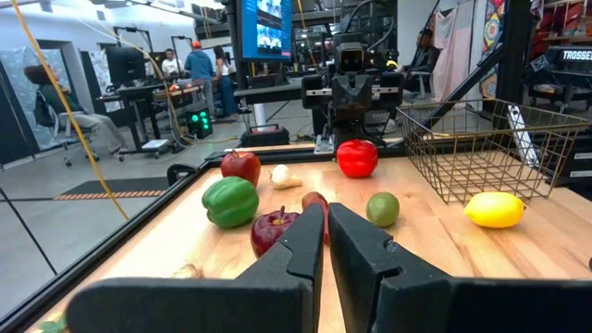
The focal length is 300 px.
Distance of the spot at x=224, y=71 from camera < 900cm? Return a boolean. true
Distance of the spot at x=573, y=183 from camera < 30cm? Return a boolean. false
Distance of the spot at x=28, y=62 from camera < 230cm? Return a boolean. false
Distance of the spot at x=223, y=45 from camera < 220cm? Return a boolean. false
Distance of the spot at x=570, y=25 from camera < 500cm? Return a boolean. true
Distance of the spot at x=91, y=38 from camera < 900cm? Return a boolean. true
